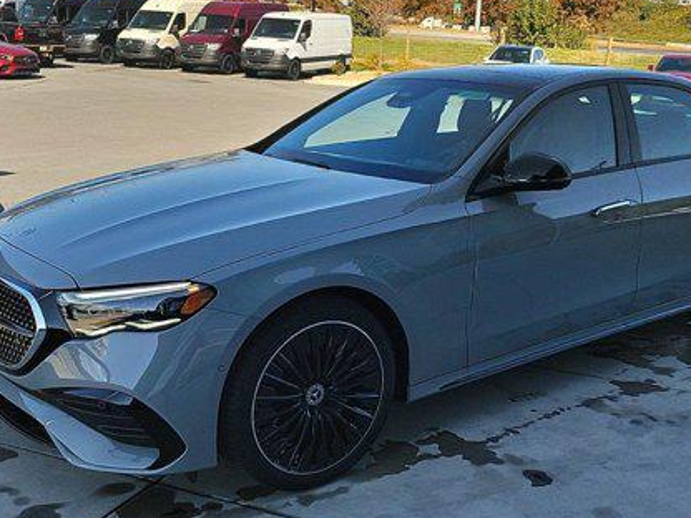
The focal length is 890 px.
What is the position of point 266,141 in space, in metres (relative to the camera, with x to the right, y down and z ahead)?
(-0.42, -0.63, 4.77)

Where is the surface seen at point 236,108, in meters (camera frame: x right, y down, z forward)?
(-2.33, -3.23, 19.09)

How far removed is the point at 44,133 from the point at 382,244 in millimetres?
11765

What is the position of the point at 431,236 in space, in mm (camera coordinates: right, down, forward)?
(342, -90, 3524)

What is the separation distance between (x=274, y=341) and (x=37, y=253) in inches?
36.6

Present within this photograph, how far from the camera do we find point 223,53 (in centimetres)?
2969

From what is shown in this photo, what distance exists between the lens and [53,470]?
354 centimetres

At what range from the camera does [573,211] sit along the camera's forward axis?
403 cm

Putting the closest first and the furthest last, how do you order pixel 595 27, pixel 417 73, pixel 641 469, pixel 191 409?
pixel 191 409, pixel 641 469, pixel 417 73, pixel 595 27

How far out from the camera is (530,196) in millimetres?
3869

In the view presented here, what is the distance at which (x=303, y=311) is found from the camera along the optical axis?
3198mm

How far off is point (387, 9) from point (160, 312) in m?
49.9

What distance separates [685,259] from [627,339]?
0.70 m

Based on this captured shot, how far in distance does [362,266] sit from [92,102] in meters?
17.1

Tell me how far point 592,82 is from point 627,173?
487 mm

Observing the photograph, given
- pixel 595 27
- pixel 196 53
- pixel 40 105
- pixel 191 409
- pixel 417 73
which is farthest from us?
pixel 595 27

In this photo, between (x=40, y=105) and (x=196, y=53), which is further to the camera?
(x=196, y=53)

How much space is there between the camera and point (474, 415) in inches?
161

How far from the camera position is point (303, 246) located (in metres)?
3.17

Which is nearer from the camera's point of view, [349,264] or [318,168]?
[349,264]

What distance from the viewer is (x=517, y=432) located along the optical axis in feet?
12.8

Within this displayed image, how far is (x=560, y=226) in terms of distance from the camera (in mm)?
3971
